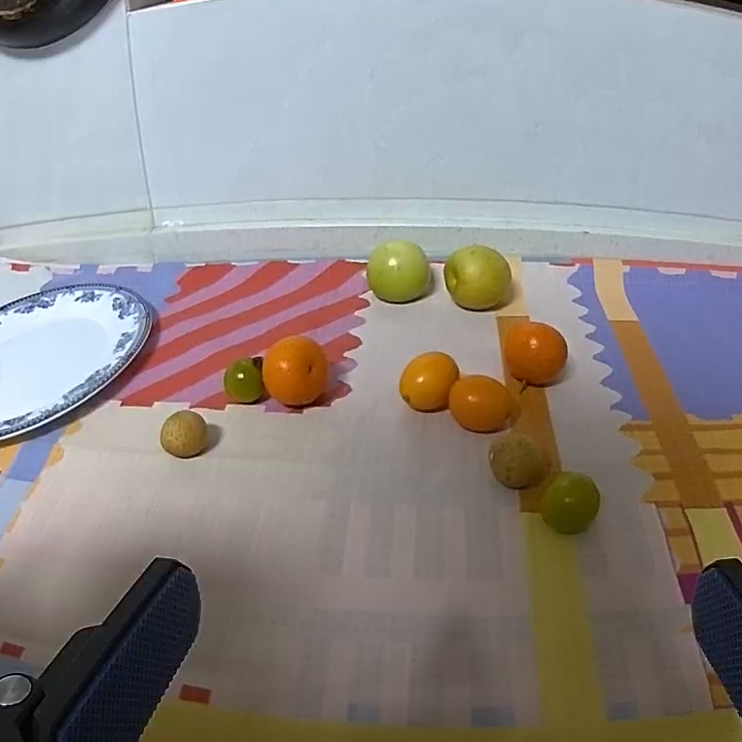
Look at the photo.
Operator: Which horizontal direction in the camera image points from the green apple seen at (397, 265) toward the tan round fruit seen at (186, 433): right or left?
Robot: Left
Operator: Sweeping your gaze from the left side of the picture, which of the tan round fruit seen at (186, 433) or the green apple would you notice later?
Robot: The green apple
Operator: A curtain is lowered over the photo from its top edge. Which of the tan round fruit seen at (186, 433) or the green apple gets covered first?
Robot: The green apple
